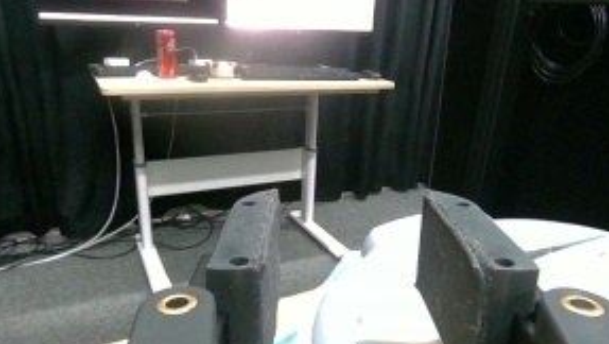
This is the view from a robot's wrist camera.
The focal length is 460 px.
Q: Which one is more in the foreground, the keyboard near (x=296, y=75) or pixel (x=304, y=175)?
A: When the keyboard near (x=296, y=75) and pixel (x=304, y=175) are compared by distance to the camera, the closer is the keyboard near (x=296, y=75).
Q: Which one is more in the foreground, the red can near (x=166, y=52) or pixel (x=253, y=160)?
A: When the red can near (x=166, y=52) and pixel (x=253, y=160) are compared by distance to the camera, the closer is the red can near (x=166, y=52).
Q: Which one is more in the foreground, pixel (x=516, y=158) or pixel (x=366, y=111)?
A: When pixel (x=516, y=158) and pixel (x=366, y=111) are compared by distance to the camera, the closer is pixel (x=516, y=158).
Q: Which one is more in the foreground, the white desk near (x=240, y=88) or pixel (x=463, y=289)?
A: When the white desk near (x=240, y=88) and pixel (x=463, y=289) are compared by distance to the camera, the closer is pixel (x=463, y=289).
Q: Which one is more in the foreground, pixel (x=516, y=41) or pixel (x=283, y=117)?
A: When pixel (x=516, y=41) and pixel (x=283, y=117) are compared by distance to the camera, the closer is pixel (x=516, y=41).
